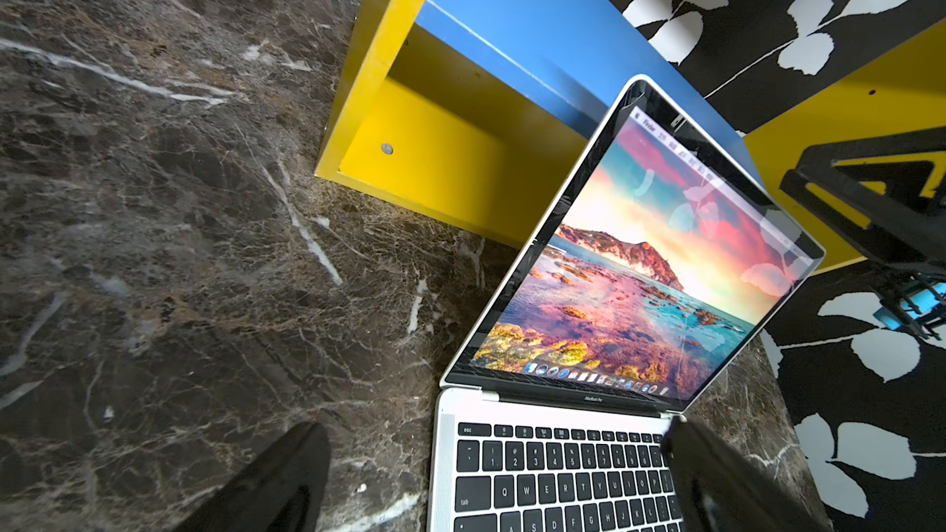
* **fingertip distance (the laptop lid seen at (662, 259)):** 0.182 m
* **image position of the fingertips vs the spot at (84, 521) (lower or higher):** higher
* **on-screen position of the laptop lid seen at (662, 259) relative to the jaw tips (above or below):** above
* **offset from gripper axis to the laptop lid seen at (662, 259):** right 0.110 m, down 0.031 m
